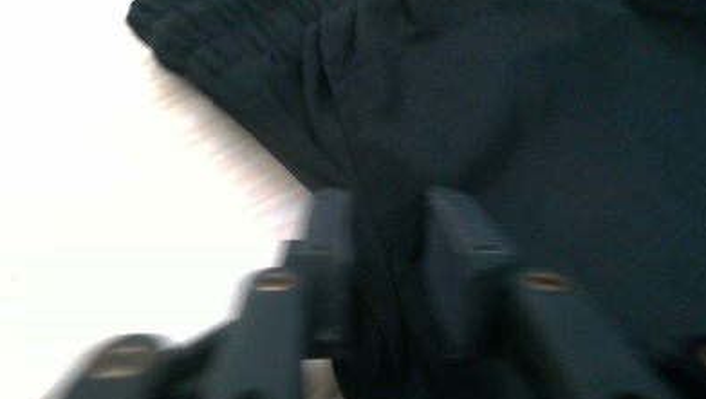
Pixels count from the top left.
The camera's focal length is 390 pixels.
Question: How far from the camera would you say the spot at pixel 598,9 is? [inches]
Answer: approx. 6.9 inches

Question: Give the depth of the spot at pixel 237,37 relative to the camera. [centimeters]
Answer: approx. 15.6 centimeters

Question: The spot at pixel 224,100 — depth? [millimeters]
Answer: approx. 129 millimeters

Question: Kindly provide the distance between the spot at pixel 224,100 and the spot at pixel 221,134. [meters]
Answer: approx. 0.011 meters

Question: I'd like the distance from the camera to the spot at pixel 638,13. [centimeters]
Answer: approx. 17.6 centimeters

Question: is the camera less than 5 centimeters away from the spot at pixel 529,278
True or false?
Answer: false

